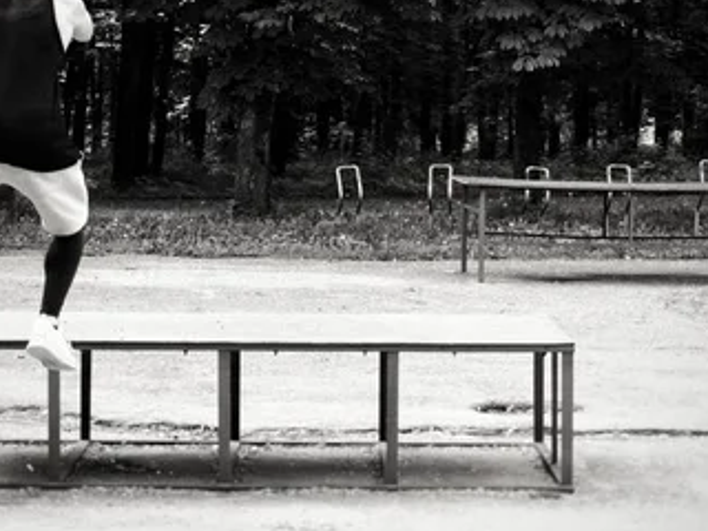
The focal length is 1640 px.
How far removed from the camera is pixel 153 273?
55.5 feet

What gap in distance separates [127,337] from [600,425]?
8.99 ft

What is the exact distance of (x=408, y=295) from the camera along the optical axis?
48.8 feet

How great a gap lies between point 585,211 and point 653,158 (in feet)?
43.7

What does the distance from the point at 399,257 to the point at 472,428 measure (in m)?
11.0

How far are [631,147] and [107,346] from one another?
36506 millimetres

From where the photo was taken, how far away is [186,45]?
42927mm

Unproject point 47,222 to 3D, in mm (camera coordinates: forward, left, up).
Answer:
(6731, 1264, 178)

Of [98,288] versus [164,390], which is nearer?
[164,390]

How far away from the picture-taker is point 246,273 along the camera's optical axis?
17.1 meters

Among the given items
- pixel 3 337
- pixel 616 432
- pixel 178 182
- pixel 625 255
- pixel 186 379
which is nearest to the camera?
pixel 3 337

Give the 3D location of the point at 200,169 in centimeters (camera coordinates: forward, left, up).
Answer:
(4228, 397, 249)

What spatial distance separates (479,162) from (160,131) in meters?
11.6

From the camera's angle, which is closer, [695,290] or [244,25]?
[695,290]

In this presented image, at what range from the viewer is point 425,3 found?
27106 millimetres

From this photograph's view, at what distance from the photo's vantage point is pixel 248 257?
19.4 m

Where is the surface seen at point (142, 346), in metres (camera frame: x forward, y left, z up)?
(6.69, 0.86, -0.33)

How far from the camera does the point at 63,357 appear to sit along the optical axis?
6.45 metres

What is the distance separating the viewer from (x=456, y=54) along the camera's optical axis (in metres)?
48.2

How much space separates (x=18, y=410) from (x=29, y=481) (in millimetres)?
1967

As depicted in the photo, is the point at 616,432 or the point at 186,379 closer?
the point at 616,432

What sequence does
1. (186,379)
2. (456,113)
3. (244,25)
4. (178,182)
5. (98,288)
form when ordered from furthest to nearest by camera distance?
(456,113)
(178,182)
(244,25)
(98,288)
(186,379)

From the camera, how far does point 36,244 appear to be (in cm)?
2020
